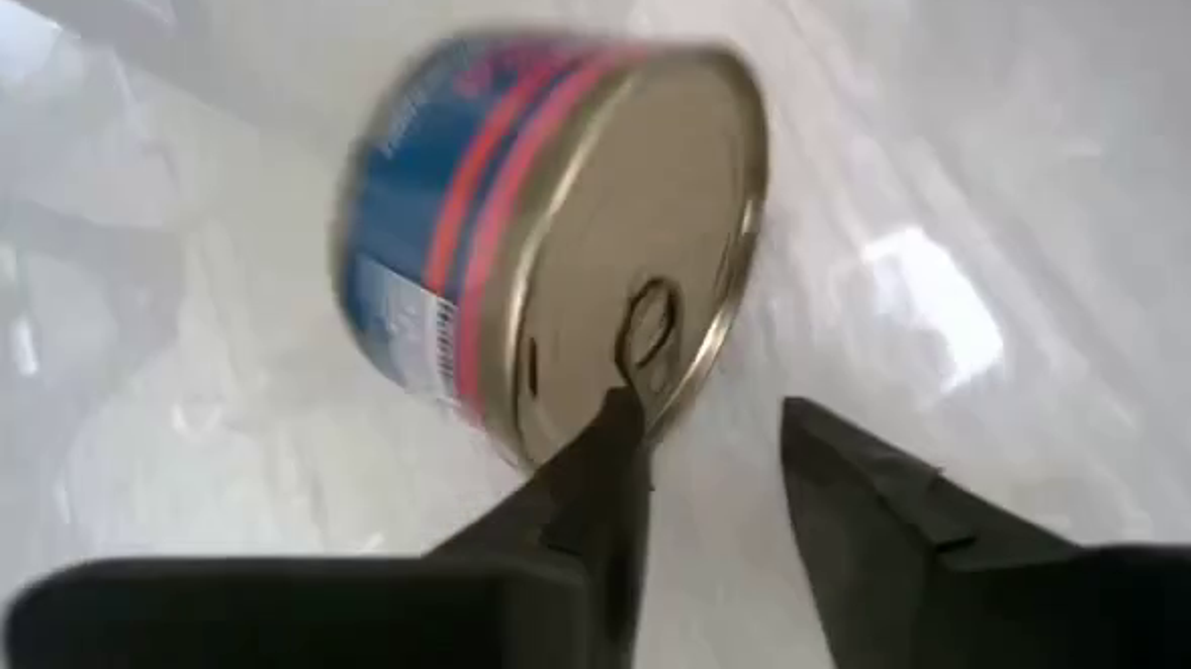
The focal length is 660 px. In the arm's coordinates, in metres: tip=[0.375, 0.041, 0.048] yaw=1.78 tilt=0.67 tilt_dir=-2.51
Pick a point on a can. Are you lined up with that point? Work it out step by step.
Can: at (557, 245)
Spot straight below the gripper: (766, 437)
Gap right in the picture: about -0.018 m
Gap up in the picture: about 0.023 m
Picture right, in the arm's axes = (cos(yaw), sin(yaw)) = (cos(1.78), sin(1.78)) = (-0.208, 0.978)
Picture up, in the arm's axes = (-sin(yaw), cos(yaw)) = (-0.978, -0.208)
Move = gap right * picture right + gap up * picture up = -0.018 * (-0.208, 0.978) + 0.023 * (-0.978, -0.208) = (-0.019, -0.022) m
Goal = tip + move = (0.375, 0.041) + (-0.019, -0.022) = (0.356, 0.019) m
Distance to move = sqrt((-0.019)^2 + (-0.022)^2) = 0.029 m
Lined up (within 0.02 m)? 0.029 >= 0.02, so no
